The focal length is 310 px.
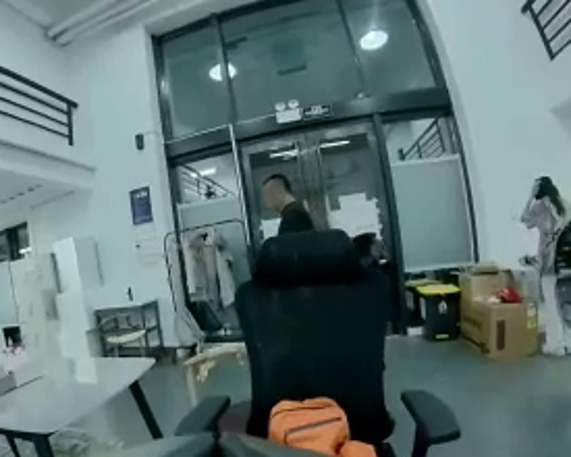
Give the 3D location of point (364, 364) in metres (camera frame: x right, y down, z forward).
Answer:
(0.263, 0.423, 0.949)

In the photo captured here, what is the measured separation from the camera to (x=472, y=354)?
2.63 meters

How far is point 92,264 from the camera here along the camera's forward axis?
350.7cm

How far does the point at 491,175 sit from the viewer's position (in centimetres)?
320.3

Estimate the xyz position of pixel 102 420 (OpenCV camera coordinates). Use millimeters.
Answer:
(-1393, 1485, 1883)

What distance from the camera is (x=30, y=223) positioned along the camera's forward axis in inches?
150.36

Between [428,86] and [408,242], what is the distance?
191.0 centimetres

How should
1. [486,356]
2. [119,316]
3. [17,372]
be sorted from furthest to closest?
[119,316] → [486,356] → [17,372]

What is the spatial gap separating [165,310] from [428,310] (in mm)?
2998

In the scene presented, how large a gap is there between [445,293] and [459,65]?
2.52m

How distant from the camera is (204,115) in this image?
158.59 inches

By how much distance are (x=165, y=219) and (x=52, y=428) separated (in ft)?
10.75

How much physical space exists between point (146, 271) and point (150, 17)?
349.4cm

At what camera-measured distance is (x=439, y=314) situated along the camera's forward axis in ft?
10.35

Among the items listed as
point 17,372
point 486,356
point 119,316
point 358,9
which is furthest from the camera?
point 358,9

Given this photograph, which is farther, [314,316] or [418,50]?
[418,50]

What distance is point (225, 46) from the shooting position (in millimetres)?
4086

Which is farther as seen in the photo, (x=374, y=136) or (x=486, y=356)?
(x=374, y=136)

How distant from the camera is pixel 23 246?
4.07m

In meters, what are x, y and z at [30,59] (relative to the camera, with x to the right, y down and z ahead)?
(-3.091, -2.336, 3.052)

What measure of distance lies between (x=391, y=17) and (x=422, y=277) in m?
3.33

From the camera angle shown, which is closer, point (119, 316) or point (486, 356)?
point (486, 356)

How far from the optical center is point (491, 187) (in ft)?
10.47
